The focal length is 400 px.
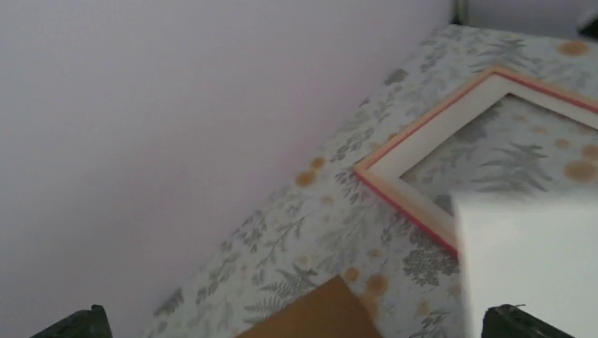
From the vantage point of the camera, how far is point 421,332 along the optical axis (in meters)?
0.48

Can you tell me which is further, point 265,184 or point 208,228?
point 265,184

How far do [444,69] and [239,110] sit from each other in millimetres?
445

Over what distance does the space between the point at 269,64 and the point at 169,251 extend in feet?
1.05

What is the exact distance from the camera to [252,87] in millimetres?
591

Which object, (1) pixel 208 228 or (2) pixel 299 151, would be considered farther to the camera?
(2) pixel 299 151

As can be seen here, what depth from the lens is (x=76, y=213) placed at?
46.4 cm

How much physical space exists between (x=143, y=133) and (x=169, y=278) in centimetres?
25.1

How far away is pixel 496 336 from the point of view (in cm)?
8.7

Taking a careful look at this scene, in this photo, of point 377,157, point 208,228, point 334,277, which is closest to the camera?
point 334,277

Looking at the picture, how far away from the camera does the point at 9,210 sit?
409 millimetres

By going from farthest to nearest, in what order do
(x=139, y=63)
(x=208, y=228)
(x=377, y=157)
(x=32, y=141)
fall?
(x=377, y=157) → (x=208, y=228) → (x=139, y=63) → (x=32, y=141)

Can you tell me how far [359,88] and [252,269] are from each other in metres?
0.40

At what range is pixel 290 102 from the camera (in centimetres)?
66.2

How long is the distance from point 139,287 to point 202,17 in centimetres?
39.1

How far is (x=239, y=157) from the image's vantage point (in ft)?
2.05

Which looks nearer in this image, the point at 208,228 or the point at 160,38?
the point at 160,38

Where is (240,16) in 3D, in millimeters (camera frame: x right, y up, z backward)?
(-77, 201, -530)

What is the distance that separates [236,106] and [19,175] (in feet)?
0.94

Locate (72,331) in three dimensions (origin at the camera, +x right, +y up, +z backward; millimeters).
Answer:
(-46, -33, -78)

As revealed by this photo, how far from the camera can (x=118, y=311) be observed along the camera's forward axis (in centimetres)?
56.7

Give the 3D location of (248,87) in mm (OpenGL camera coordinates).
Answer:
(-75, 118, -585)

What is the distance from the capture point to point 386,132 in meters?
0.73
